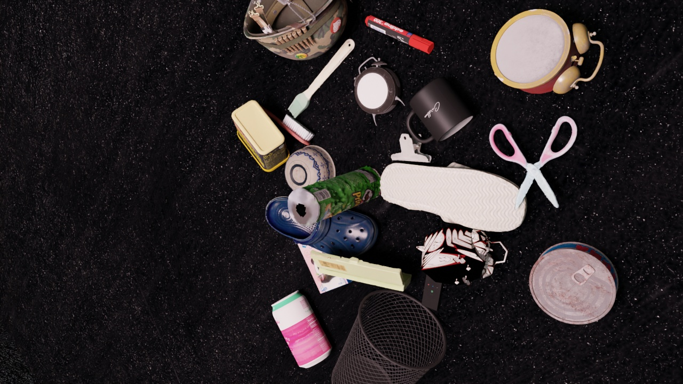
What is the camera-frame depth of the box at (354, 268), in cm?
98.9
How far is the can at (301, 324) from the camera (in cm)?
116.0
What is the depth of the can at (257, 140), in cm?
108.6
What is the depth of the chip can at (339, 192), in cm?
93.9
